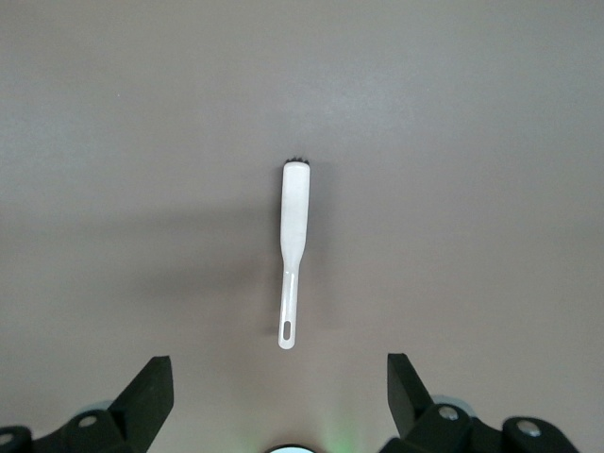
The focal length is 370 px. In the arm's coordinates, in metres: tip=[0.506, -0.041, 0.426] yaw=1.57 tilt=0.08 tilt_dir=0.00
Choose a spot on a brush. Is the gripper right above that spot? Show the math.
Brush: at (294, 217)
Where the gripper would land: (294, 217)
Gap right in the image: about 0.000 m
Gap up in the image: about 0.000 m
Image right, in the arm's axes = (cos(yaw), sin(yaw)) = (cos(1.57), sin(1.57)) = (0.001, 1.000)
Image up, in the arm's axes = (-sin(yaw), cos(yaw)) = (-1.000, 0.001)
Move = gap right * image right + gap up * image up = 0.000 * (0.001, 1.000) + 0.000 * (-1.000, 0.001) = (0.000, 0.000) m
Target = tip + move = (0.506, -0.041) + (0.000, 0.000) = (0.506, -0.041) m
Distance to move = sqrt(0.000^2 + 0.000^2) = 0.000 m
Lined up (within 0.02 m)? 0.000 < 0.02, so yes
